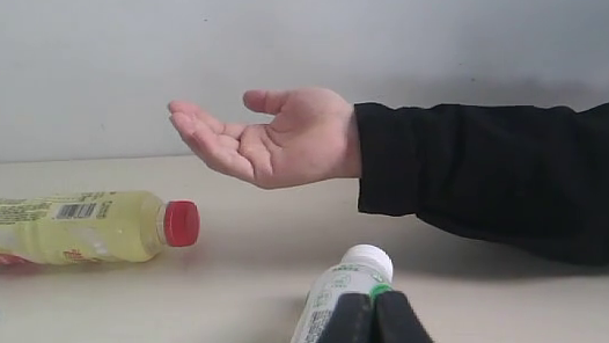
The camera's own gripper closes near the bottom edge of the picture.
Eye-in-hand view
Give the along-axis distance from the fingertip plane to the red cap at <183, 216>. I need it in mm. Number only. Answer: 354
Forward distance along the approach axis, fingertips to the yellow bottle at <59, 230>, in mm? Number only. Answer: 335
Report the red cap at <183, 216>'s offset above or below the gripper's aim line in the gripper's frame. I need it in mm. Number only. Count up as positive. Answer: -133
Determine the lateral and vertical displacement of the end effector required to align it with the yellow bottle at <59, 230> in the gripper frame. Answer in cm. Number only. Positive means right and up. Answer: (-25.2, -13.6)
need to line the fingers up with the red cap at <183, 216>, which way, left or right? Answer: left
